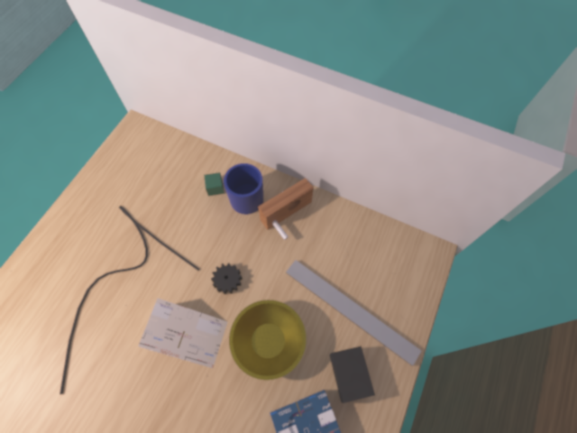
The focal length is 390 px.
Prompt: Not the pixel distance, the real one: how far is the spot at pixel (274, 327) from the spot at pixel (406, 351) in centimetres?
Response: 17.4

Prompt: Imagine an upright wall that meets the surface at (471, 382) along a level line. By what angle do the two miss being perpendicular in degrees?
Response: 90

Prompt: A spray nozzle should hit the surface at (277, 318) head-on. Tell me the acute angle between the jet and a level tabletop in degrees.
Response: 46

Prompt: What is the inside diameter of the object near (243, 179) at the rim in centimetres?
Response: 4.8

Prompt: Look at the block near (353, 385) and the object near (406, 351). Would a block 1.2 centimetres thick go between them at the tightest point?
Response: Yes.

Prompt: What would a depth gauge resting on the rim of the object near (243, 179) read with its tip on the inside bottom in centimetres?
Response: 5.3

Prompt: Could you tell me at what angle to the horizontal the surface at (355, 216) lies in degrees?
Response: 0

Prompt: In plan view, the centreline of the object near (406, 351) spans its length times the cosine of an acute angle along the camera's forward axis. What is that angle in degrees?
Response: 54

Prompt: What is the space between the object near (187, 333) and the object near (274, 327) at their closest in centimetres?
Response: 2.9

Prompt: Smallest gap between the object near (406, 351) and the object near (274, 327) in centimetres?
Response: 4.6

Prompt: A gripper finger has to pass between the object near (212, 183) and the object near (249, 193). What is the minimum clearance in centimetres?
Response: 1.0

